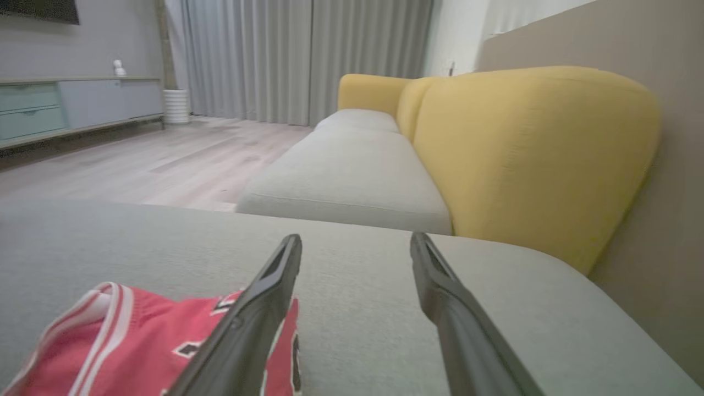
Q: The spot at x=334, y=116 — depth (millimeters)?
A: The depth is 2093 millimeters.
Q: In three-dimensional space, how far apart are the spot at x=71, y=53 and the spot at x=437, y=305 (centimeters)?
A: My estimate is 329.8 centimeters.
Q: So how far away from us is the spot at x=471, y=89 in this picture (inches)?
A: Close to 31.1 inches.
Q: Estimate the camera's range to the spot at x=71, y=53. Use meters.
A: 2.030 meters from the camera.
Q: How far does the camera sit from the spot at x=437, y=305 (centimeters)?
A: That's 8.2 centimeters.
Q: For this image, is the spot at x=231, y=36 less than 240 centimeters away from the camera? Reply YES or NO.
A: NO
